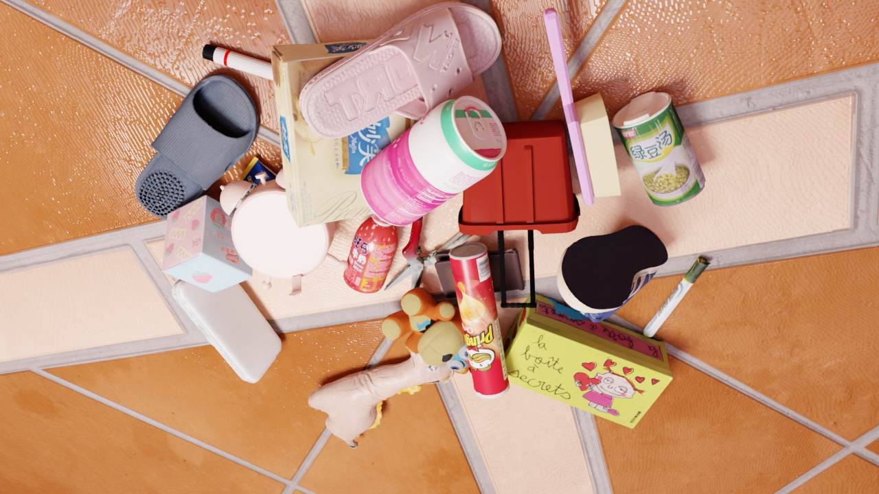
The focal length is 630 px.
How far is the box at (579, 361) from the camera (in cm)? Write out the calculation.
Edges: (508, 330), (664, 390)
Real size ≈ 24.3 cm
Apparent size = √((664 − 508)² + (390 − 330)²) = 167 px
Distance from the camera = focal length × real size / apparent size = 630 × 24.3 / 167 = 91.7 cm
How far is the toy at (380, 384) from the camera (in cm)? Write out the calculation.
Edges: (339, 439), (444, 363)
Real size ≈ 21.4 cm
Apparent size = √((444 − 339)² + (439 − 363)²) = 130 px
Distance from the camera = focal length × real size / apparent size = 630 × 21.4 / 130 = 103.7 cm
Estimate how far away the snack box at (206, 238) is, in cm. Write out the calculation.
Edges: (182, 206), (217, 292)
Real size ≈ 12.9 cm
Apparent size = √((217 − 182)² + (292 − 206)²) = 93 px
Distance from the camera = focal length × real size / apparent size = 630 × 12.9 / 93 = 87.4 cm
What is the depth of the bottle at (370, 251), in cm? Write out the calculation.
Edges: (381, 225), (358, 292)
Real size ≈ 9.8 cm
Apparent size = √((381 − 358)² + (292 − 225)²) = 71 px
Distance from the camera = focal length × real size / apparent size = 630 × 9.8 / 71 = 87.0 cm
